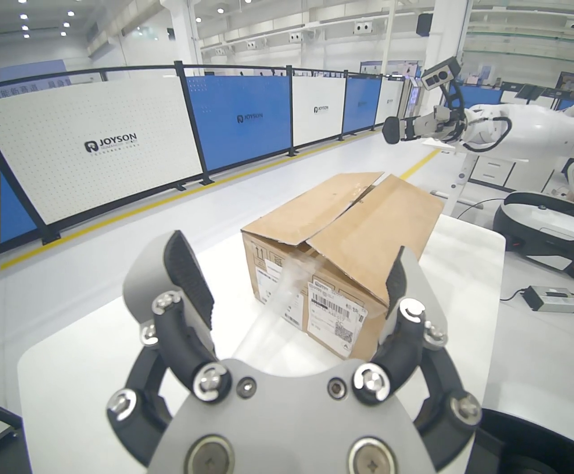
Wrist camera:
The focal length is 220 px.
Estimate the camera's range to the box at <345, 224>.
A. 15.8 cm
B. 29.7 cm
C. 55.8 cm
B
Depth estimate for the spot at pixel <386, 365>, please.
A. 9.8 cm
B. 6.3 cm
B
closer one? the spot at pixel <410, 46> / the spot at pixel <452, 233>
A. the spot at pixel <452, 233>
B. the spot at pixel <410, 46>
A
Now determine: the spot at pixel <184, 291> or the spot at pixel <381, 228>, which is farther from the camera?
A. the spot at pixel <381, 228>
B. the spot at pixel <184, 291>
A
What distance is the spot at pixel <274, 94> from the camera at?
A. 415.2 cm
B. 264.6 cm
B
